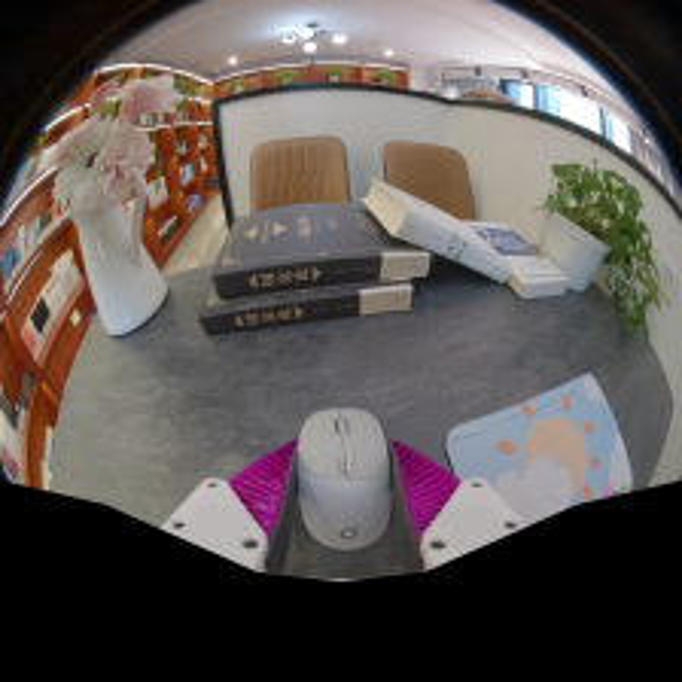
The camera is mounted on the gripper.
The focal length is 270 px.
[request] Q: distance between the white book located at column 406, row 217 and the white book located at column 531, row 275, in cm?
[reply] 23.4
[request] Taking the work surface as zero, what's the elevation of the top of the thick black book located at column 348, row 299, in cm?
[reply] 3.3
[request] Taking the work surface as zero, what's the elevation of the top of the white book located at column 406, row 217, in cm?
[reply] 11.1
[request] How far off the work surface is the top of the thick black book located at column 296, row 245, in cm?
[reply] 7.2
